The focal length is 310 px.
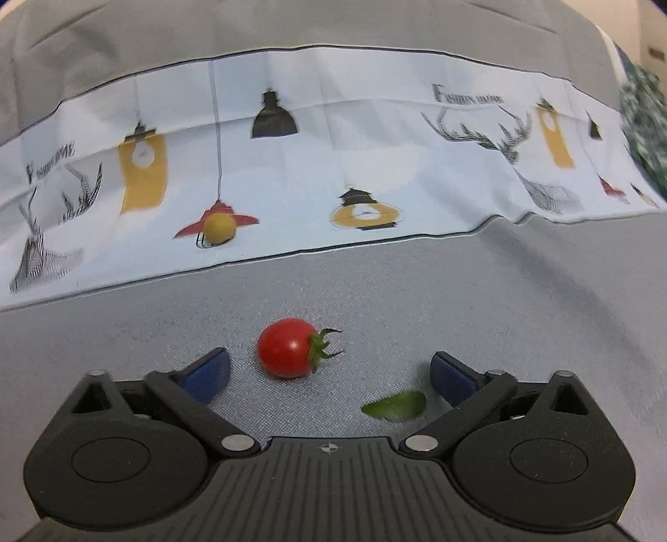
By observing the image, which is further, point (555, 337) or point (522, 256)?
point (522, 256)

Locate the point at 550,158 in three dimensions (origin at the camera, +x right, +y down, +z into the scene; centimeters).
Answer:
(33.7, -18.7, 36.7)

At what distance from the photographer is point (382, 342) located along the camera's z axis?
0.16m

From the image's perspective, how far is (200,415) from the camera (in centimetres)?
6.6

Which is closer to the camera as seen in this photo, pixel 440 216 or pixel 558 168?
pixel 440 216

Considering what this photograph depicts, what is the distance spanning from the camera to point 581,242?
0.22 metres

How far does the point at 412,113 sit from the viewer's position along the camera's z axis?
1.198 ft

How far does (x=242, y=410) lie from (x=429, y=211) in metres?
0.23

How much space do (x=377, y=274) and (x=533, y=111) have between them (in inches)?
17.14

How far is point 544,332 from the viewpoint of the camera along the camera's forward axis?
153mm

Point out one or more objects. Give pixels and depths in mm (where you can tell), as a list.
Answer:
- small green leaf (396, 405): 133 mm
- red cherry tomato (288, 348): 142 mm
- white printed band (334, 167)

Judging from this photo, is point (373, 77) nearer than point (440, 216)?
No

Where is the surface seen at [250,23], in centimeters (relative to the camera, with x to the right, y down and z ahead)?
(-10.3, -32.6, 28.7)

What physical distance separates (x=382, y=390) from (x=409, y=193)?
8.44 inches

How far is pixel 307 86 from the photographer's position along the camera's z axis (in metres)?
0.34

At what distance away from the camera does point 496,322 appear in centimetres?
16.5

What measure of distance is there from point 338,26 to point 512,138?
0.957 feet

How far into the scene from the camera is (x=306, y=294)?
0.20m
